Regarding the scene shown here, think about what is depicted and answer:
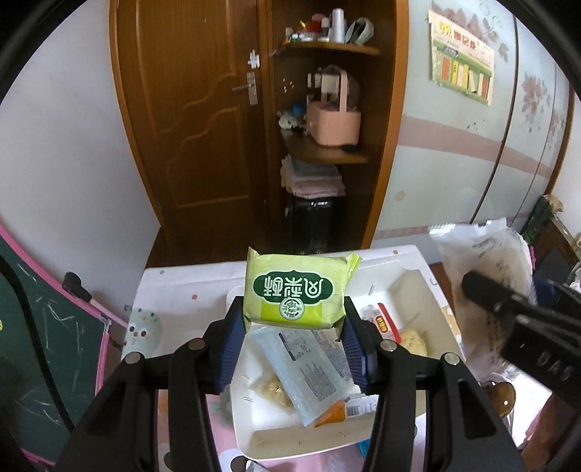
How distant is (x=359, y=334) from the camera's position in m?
0.081

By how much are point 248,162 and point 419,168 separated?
0.970 metres

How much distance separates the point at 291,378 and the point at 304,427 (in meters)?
0.094

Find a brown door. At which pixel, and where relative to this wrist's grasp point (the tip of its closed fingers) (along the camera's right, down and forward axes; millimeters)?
[193,109], offset (-538, -799, 867)

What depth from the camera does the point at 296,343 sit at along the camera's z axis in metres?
0.282

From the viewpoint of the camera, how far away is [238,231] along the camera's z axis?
1534mm

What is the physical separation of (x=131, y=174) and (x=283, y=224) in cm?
106.9

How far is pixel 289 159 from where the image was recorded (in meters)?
1.171

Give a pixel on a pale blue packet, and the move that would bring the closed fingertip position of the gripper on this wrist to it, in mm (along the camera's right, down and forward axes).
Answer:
[309,367], offset (26, 124, 130)

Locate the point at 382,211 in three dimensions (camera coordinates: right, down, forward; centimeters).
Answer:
(39.4, -14.7, 88.2)

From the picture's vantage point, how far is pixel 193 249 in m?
1.426

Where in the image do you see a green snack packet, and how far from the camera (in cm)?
(296, 291), 10.5 cm

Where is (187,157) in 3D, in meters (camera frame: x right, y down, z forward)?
(-0.626, -0.543, 1.201)

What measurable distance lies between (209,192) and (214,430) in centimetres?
139.2

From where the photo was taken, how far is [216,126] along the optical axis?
109.9 cm

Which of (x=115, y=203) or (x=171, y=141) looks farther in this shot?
(x=171, y=141)

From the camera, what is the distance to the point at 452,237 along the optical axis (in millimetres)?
111

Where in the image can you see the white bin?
(298,441)

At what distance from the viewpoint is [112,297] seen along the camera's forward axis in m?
0.846

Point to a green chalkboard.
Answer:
(69, 345)

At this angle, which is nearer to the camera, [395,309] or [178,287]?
[395,309]

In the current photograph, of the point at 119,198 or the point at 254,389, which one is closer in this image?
the point at 254,389
